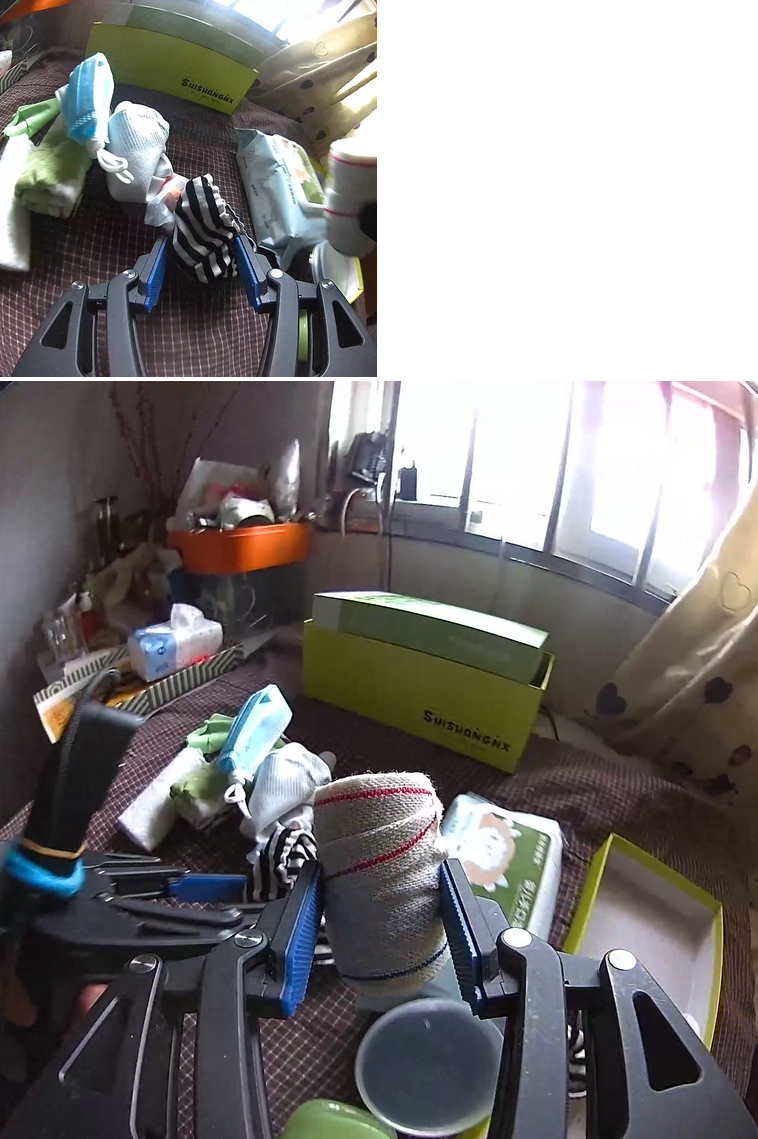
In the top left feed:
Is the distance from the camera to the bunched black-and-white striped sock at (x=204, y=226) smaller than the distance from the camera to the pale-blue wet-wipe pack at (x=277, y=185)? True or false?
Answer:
True
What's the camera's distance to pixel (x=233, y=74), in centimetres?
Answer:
23.2 centimetres
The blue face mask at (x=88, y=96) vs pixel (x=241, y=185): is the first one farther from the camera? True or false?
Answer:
False
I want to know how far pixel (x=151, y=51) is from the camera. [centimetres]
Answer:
19.3 centimetres
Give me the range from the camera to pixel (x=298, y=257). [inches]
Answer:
5.5 inches
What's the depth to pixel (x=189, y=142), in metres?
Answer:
0.207 metres
